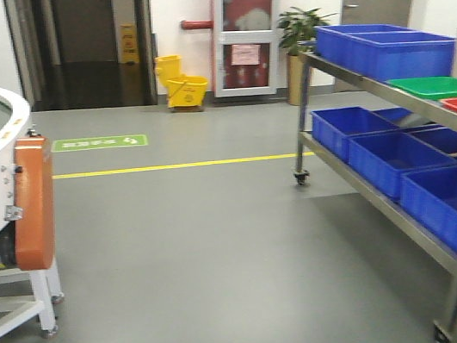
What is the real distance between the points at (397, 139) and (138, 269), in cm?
151.6
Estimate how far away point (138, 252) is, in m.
2.254
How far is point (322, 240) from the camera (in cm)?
223.2
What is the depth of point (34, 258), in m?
1.380
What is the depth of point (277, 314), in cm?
183.2
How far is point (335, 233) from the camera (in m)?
2.354
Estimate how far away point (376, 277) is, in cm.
207.2
